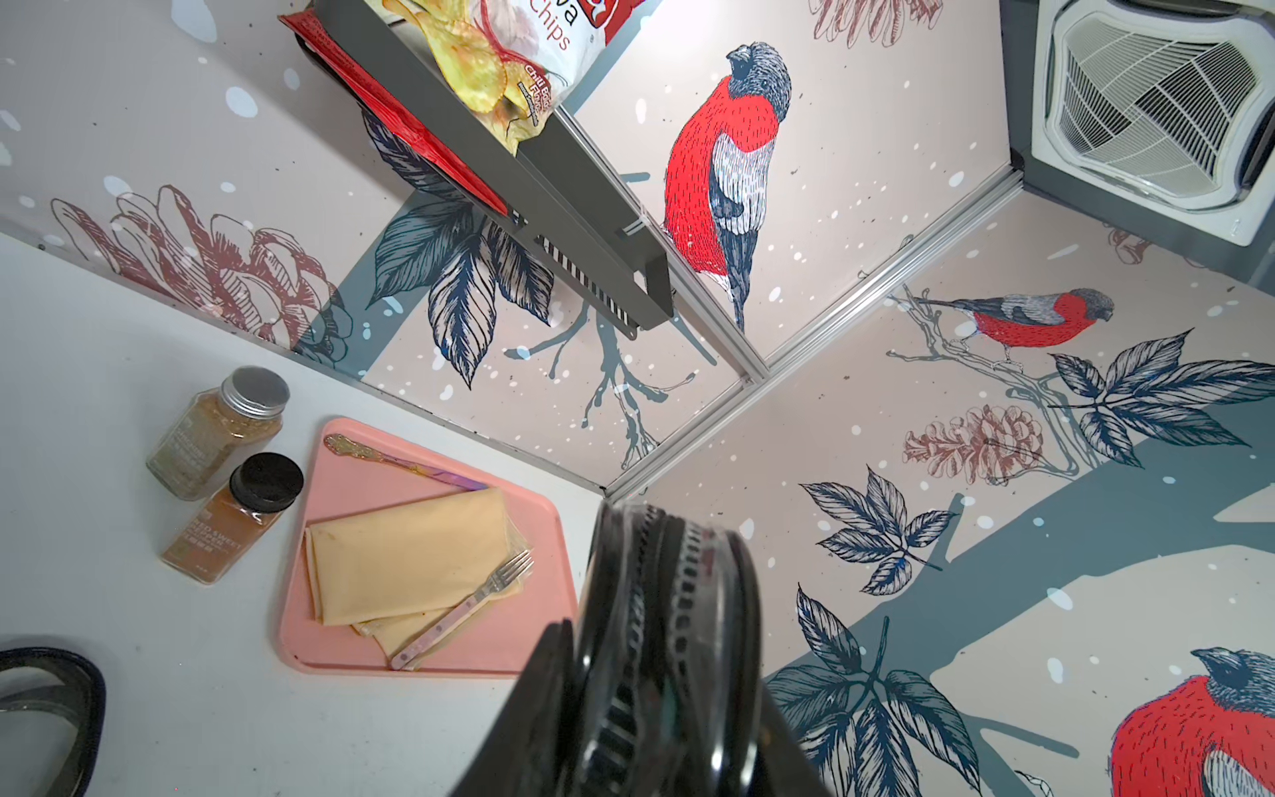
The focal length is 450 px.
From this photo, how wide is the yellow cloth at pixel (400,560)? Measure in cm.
11.4
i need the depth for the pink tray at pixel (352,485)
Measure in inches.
19.7
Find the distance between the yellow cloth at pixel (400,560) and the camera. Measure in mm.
486
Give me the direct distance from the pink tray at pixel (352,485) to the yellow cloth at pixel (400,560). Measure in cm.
9.7
